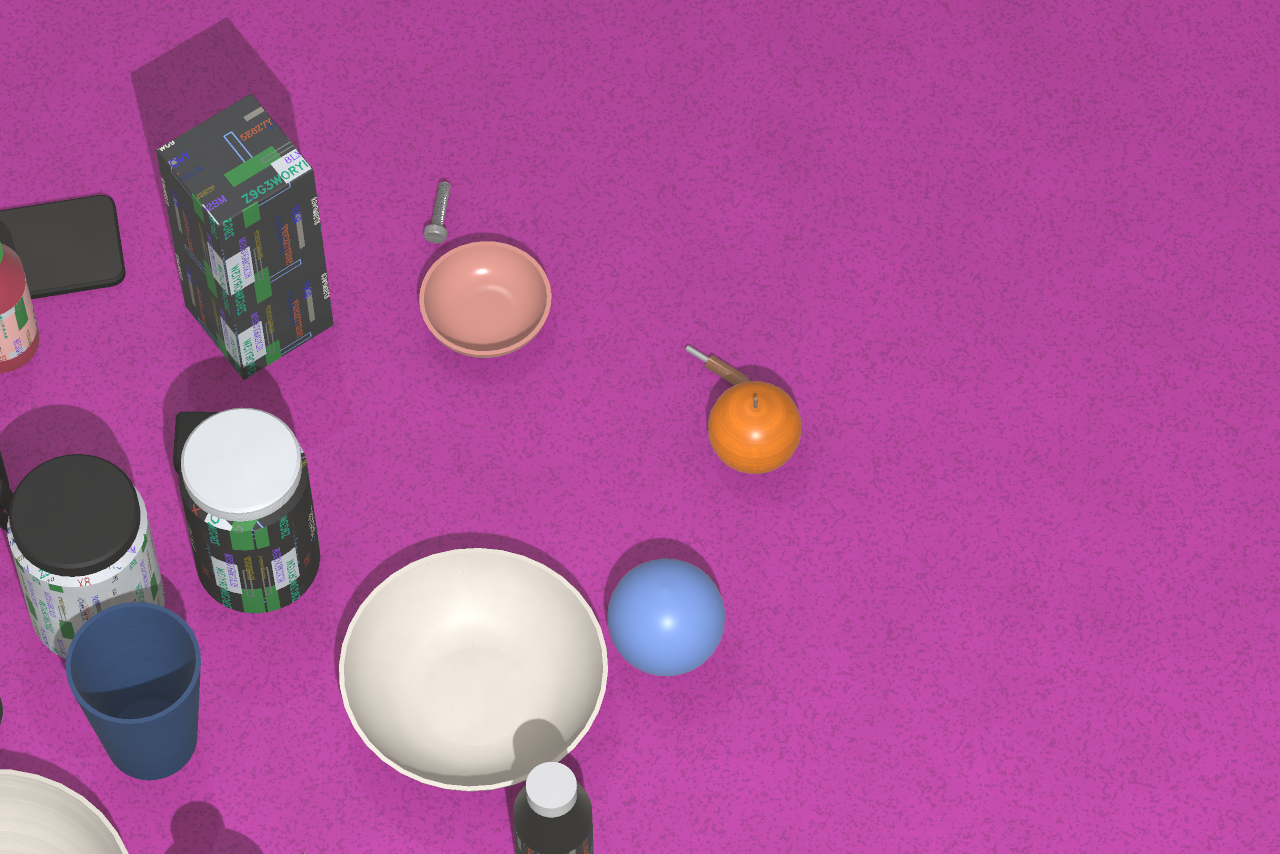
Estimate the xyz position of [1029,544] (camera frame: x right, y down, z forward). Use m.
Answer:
(0.248, 0.075, 2.785)

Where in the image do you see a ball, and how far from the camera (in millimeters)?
(666, 617), 2684 millimeters

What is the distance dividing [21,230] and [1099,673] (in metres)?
0.77

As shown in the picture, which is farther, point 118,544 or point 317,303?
point 317,303

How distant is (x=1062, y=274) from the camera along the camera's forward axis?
2.88 meters

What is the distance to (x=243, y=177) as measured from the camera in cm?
269.4

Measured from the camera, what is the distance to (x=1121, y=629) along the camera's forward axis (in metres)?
2.76

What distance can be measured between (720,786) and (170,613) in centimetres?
35.6

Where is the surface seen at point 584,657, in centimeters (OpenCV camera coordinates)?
(-3.4, 14.3, 271.9)

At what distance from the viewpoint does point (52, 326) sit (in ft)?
9.40

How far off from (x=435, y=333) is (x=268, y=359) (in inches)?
4.36

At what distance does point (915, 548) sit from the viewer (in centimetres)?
278.4

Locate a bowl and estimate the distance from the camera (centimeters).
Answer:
(473, 669), 274.0 centimeters

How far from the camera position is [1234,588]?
2.77 meters

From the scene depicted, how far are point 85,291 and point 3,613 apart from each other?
23.9cm

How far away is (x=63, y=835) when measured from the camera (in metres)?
2.66

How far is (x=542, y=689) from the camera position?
8.964ft

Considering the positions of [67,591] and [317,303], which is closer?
[67,591]
